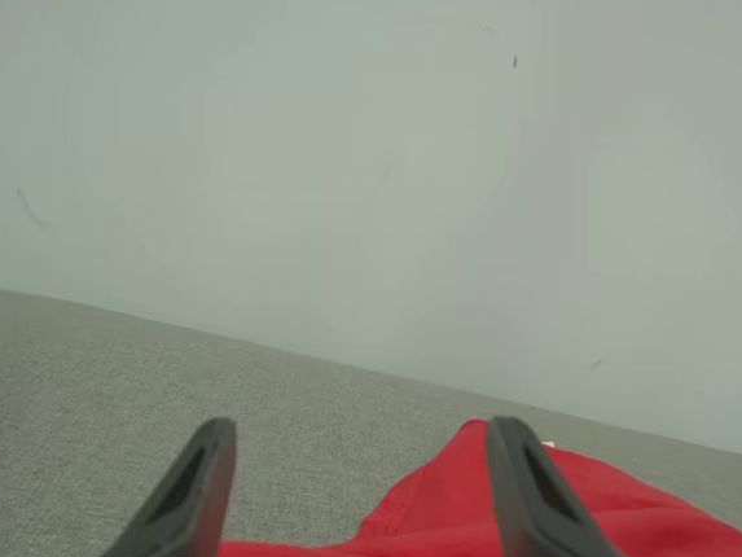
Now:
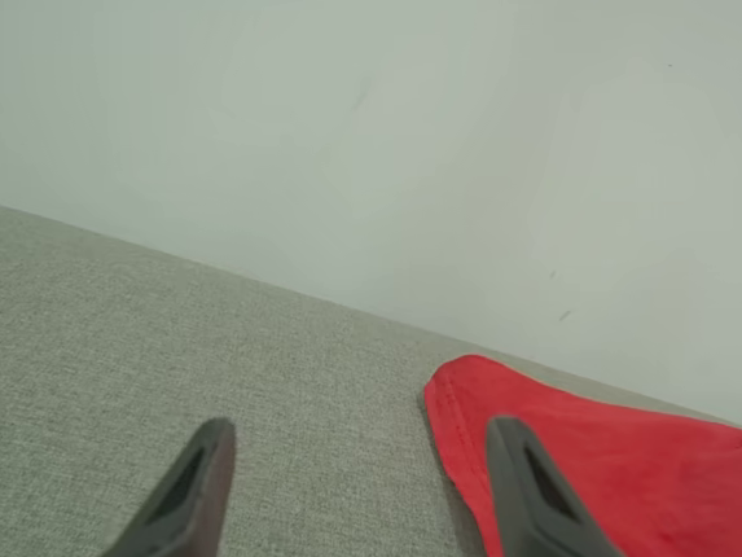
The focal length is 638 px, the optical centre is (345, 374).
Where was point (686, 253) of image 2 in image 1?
[717, 296]
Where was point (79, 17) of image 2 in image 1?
[120, 118]
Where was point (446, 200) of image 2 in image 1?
[474, 261]
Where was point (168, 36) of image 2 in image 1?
[203, 130]
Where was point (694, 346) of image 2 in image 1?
[734, 386]
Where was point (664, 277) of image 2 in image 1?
[697, 321]
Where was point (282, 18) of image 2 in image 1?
[308, 105]
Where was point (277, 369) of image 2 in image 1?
[326, 449]
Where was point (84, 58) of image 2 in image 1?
[126, 155]
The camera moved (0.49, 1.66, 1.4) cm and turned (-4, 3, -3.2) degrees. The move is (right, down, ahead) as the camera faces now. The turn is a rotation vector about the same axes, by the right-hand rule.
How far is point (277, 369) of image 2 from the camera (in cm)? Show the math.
In image 1: (326, 449)
Lens distortion: small
Without the rotation = (326, 449) rotated by (4, -3, 3.2) degrees = (290, 402)
Disparity in y = 402 − 369 = 33 px
Pixels from centre = 402 − 374 = 28 px
Depth = (focal length × move down − pixels from centre × move ahead) ÷ disparity = (638 × 1.66 − 28 × 1.4) ÷ 33 = (1059.08 − 39.2) ÷ 33 = 1019.88 ÷ 33 = 30.9 cm
